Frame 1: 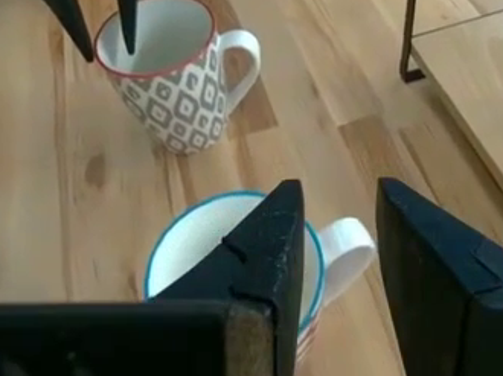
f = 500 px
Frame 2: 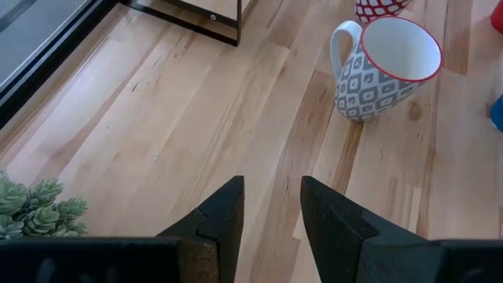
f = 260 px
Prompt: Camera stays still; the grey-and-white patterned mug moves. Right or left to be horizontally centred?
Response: left

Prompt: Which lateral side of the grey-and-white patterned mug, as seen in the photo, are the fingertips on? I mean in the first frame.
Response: right

